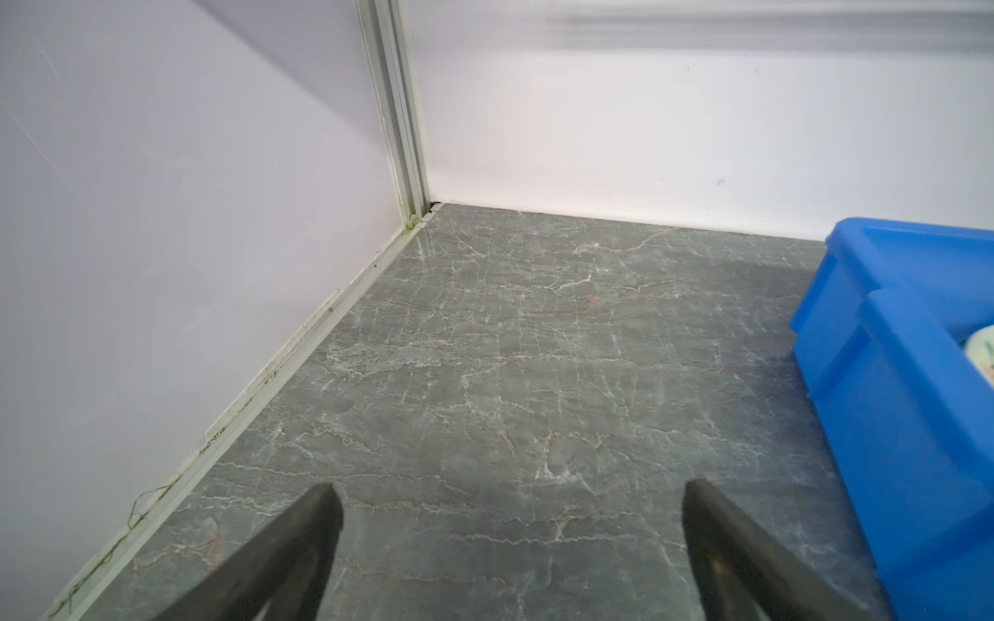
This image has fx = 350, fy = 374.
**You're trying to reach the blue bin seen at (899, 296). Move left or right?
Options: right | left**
right

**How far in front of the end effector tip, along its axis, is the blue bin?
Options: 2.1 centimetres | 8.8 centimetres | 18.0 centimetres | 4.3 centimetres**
8.8 centimetres

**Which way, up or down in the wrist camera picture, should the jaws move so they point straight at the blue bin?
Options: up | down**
up

